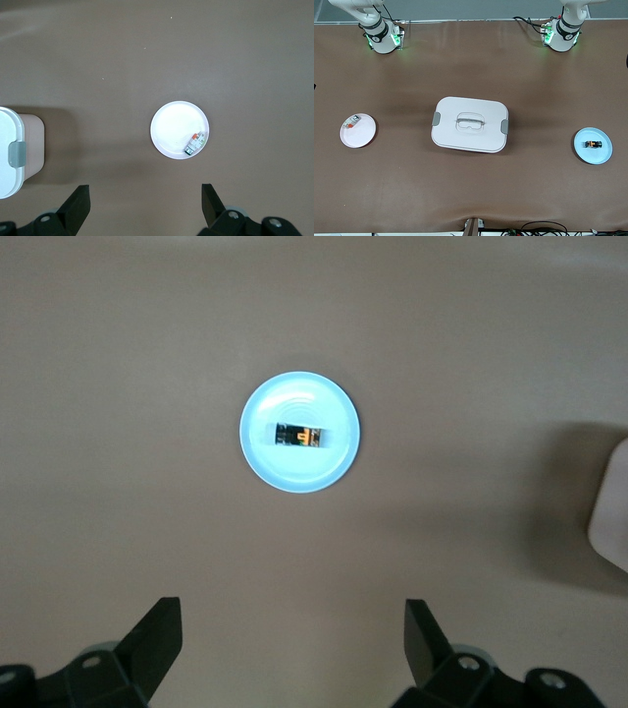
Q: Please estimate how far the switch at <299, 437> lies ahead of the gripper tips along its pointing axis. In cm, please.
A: 42.6 cm
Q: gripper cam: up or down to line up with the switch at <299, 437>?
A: Up
